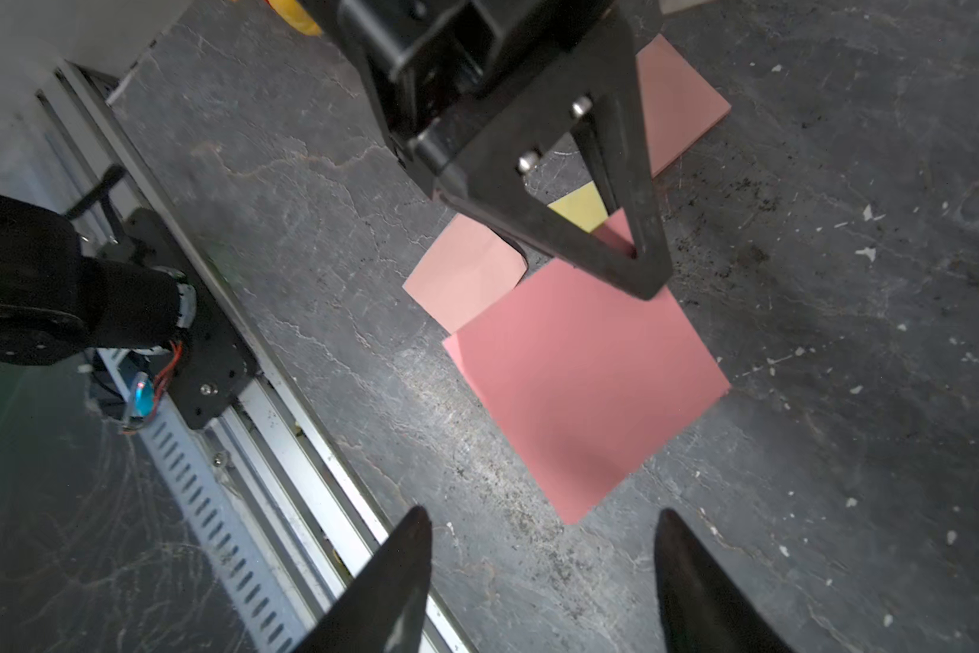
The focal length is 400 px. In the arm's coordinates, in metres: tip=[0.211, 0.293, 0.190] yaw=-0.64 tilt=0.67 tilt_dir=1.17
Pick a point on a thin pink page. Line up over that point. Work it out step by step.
Thin pink page: pixel (589, 367)
Going straight down, the gripper lands at: (573, 479)
Offset right in the image: about 0.006 m
Offset up in the image: about 0.036 m
Image right, in the arm's axes = (cos(yaw), sin(yaw)) = (cos(-0.64), sin(-0.64)) = (0.802, -0.597)
Image up, in the arm's axes = (-sin(yaw), cos(yaw)) = (0.597, 0.802)
Move = offset right * image right + offset up * image up = 0.006 * (0.802, -0.597) + 0.036 * (0.597, 0.802) = (0.026, 0.025) m
Goal = tip + move = (0.211, 0.293) + (0.026, 0.025) = (0.237, 0.318) m
Length of the move = sqrt(0.026^2 + 0.025^2) = 0.036 m
Lined up to begin with (within 0.02 m)? 0.036 >= 0.02, so no
